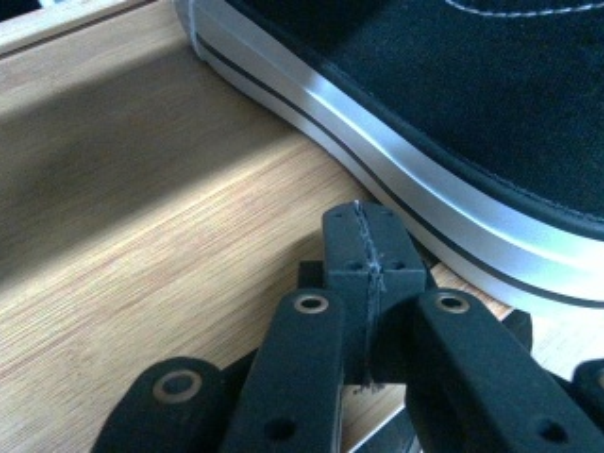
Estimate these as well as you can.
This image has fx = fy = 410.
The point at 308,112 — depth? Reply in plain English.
Around 0.133 m.
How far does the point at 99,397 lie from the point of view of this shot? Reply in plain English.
It's 0.098 m away.
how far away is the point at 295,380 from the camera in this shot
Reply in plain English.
0.055 m from the camera.
